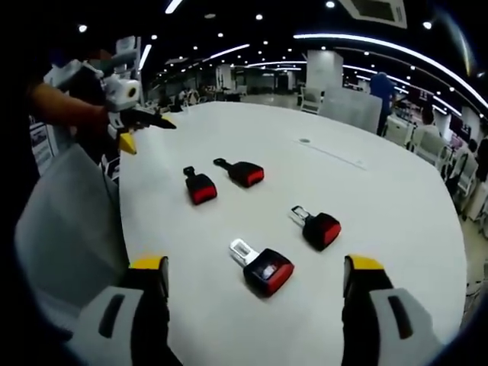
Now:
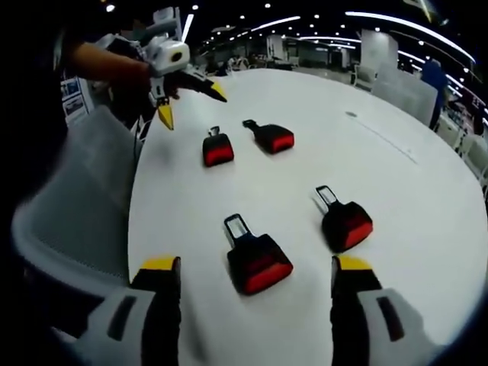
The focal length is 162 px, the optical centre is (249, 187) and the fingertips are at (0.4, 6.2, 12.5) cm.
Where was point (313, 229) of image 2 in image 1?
[296, 239]
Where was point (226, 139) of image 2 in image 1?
[207, 179]
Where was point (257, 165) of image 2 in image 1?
[237, 199]
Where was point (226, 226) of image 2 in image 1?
[232, 250]
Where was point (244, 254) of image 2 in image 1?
[256, 265]
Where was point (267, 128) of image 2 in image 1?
[239, 165]
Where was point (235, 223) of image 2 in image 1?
[238, 246]
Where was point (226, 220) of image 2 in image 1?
[230, 245]
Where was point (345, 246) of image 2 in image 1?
[324, 245]
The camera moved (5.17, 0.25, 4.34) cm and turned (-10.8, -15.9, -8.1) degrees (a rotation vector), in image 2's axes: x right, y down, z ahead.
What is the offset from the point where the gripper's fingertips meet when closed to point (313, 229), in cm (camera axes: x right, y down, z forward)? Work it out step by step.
Same point in image 1: (296, 239)
Lens distortion: small
Without the rotation = (296, 239) rotated by (10.8, 15.9, 8.1) degrees = (340, 221)
Shift in x = 340 - 313 = 27 px
Pixels from centre = 340 - 249 = 91 px
Depth = (focal length * move right - pixels from centre * move ahead) / shift = (162 * 5.17 - 91 * 4.34) / 27 = (837.54 - 394.94) / 27 = 442.6 / 27 = 16.4 cm
Right of the camera ≈ 7.0 cm
Down from the camera ≈ 4.7 cm
From the fingertips = (right, down, depth) - fingertips = (7.0, 4.7, 16.4) - (0.4, 6.2, 12.5) = (6.6, -1.5, 3.9) cm
Is that point where the fingertips would close? no
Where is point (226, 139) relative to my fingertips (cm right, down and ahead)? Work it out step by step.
Same point in image 1: (207, 179)
Lens distortion: small
Without the rotation = (207, 179) rotated by (10.8, 15.9, 8.1) degrees = (256, 146)
Shift in x = 256 - 226 = 30 px
Pixels from centre = 256 - 249 = 7 px
Depth = (focal length * move right - pixels from centre * move ahead) / shift = (162 * 5.17 - 7 * 4.34) / 30 = (837.54 - 30.38) / 30 = 807.16 / 30 = 26.9 cm
Right of the camera ≈ -3.9 cm
Down from the camera ≈ -8.2 cm
From the fingertips = (right, down, depth) - fingertips = (-3.9, -8.2, 26.9) - (0.4, 6.2, 12.5) = (-4.3, -14.4, 14.4) cm
Is that point where the fingertips would close? no
